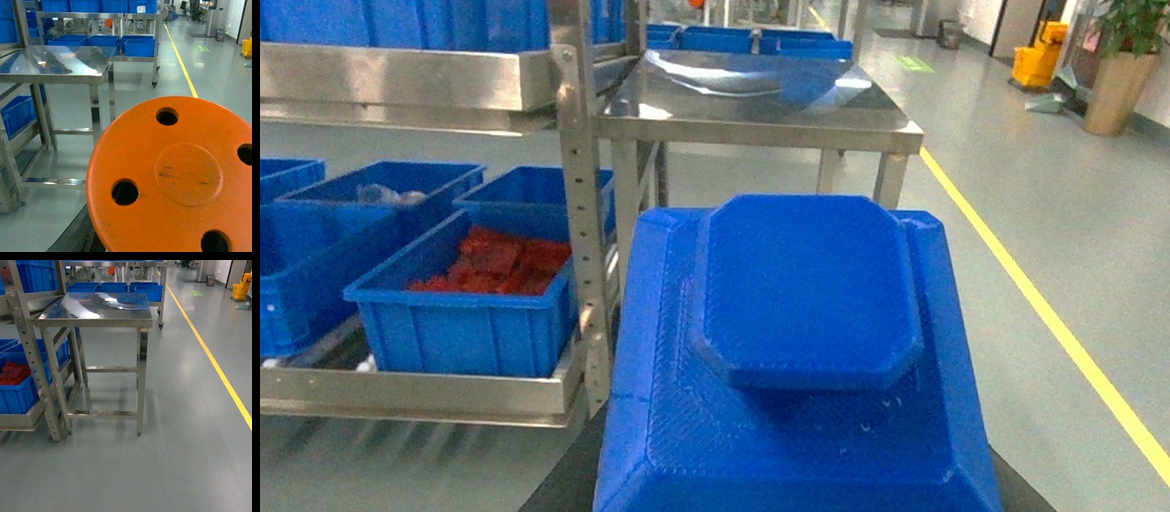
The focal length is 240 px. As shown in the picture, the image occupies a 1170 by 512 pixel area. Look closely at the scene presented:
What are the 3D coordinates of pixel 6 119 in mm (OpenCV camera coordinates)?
(-699, -38, 1436)

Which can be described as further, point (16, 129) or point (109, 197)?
point (16, 129)

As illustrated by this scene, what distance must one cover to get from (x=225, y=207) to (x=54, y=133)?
6.034 ft

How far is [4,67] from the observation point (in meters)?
1.083

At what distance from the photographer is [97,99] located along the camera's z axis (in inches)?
40.73

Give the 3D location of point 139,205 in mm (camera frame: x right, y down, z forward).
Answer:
(4, 25, 75)

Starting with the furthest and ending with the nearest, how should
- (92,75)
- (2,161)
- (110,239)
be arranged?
1. (2,161)
2. (92,75)
3. (110,239)

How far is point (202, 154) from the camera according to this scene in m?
0.081

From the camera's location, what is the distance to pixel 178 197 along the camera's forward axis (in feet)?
0.247

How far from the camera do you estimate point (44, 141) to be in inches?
72.42

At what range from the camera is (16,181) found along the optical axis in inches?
51.16

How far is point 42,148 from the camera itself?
5.958ft

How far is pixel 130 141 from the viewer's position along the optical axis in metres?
0.085

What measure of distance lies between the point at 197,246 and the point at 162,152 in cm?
3.1

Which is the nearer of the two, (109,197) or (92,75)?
(109,197)

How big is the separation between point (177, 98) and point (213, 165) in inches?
1.04

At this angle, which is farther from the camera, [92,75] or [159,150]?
[92,75]

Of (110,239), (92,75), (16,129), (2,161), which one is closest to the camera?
(110,239)

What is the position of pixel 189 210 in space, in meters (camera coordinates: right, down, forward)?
(0.020, 0.026, 0.073)

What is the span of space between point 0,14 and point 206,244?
1616mm

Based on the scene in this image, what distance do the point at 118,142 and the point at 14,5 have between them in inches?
63.20

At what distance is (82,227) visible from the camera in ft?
0.252

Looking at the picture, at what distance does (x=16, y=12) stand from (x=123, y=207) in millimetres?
1623
